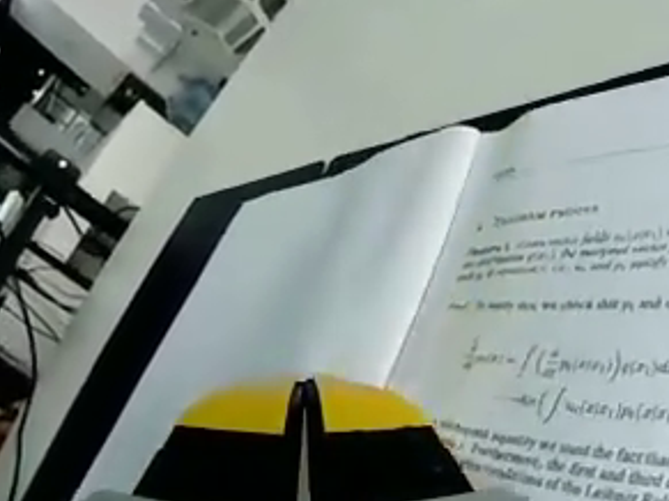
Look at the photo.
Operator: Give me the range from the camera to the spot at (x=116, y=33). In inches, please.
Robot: Roughly 144.6 inches.
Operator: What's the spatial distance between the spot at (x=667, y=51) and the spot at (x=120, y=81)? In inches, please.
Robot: Roughly 181.1 inches.
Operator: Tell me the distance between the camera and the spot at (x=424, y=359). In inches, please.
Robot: Roughly 5.2 inches.
